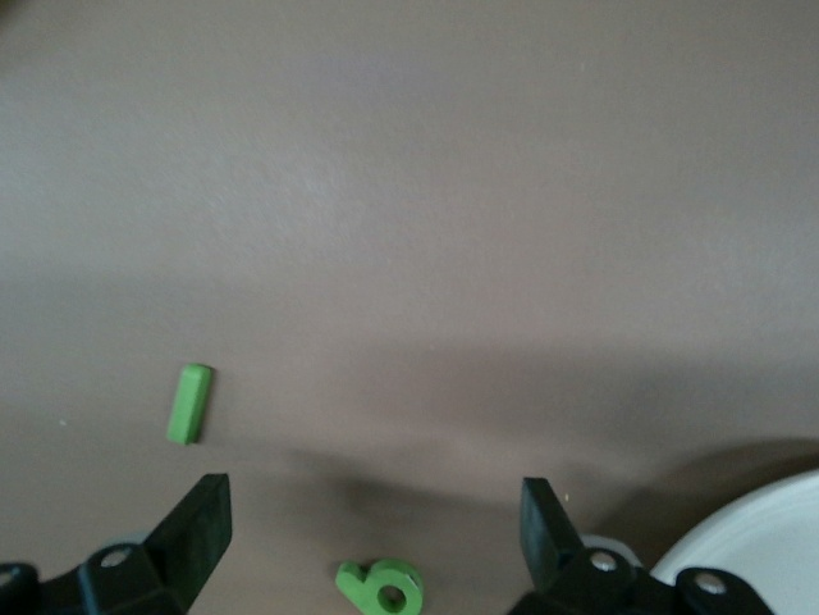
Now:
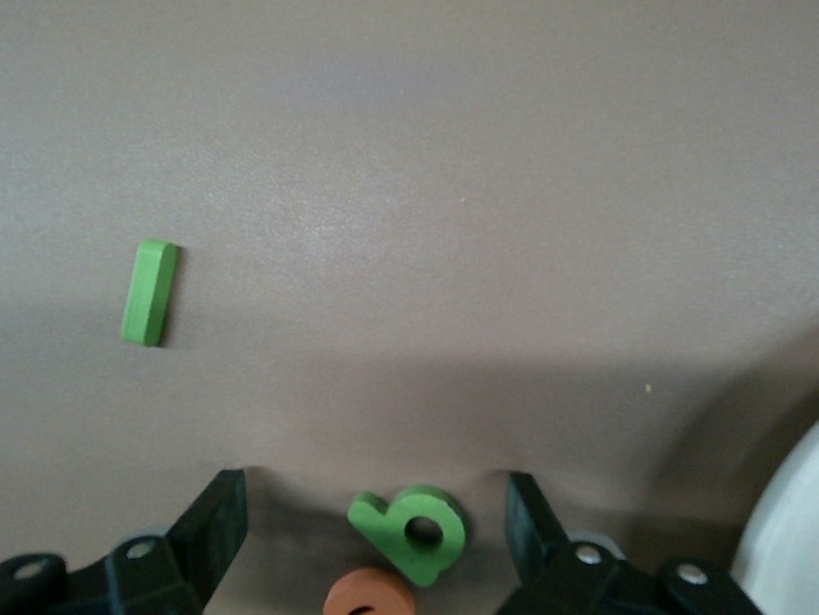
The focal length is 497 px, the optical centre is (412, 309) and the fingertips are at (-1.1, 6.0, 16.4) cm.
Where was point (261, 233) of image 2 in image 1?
[279, 352]
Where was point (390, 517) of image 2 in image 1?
[367, 584]
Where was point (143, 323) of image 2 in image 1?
[185, 430]
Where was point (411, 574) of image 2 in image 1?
out of view
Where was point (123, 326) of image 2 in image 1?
[169, 431]
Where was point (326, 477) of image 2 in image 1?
[320, 548]
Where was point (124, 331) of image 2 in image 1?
[170, 435]
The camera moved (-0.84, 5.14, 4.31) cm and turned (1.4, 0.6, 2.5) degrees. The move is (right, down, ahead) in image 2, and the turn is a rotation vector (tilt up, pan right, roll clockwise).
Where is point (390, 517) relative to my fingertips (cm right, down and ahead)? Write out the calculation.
In image 1: (367, 584)
Lens distortion: small
Corrected for the turn = (367, 584) rotated by (-1.4, -0.6, -2.5) degrees = (374, 602)
Disparity in y = 602 - 517 = 85 px
Pixels from centre = 602 - 309 = 293 px
Depth = (focal length * move down - pixels from centre * move ahead) / disparity = (497 * 5.14 - 293 * 4.31) / 85 = (2554.58 - 1262.83) / 85 = 1291.75 / 85 = 15.2 cm
Right of the camera = (x - centre x) * depth / focal length = (390 - 412) * 15.2 / 497 = -0.7 cm
Down from the camera = (y - centre y) * depth / focal length = (517 - 309) * 15.2 / 497 = 6.4 cm
From the fingertips = (right, down, depth) - fingertips = (-0.7, 6.4, 15.2) - (-1.1, 6.0, 16.4) = (0.4, 0.4, -1.2) cm
Between the fingers? yes
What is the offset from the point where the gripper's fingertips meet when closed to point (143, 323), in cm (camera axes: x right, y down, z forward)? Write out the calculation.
In image 1: (185, 430)
Lens distortion: small
Corrected for the turn = (185, 430) rotated by (-1.4, -0.6, -2.5) degrees = (183, 454)
Disparity in y = 454 - 323 = 131 px
Pixels from centre = 454 - 309 = 145 px
Depth = (focal length * move down - pixels from centre * move ahead) / disparity = (497 * 5.14 - 145 * 4.31) / 131 = (2554.58 - 624.95) / 131 = 1929.63 / 131 = 14.7 cm
Right of the camera = (x - centre x) * depth / focal length = (143 - 412) * 14.7 / 497 = -8.0 cm
Down from the camera = (y - centre y) * depth / focal length = (323 - 309) * 14.7 / 497 = 0.4 cm
From the fingertips = (right, down, depth) - fingertips = (-8.0, 0.4, 14.7) - (-1.1, 6.0, 16.4) = (-6.9, -5.6, -1.7) cm
Between the fingers? no
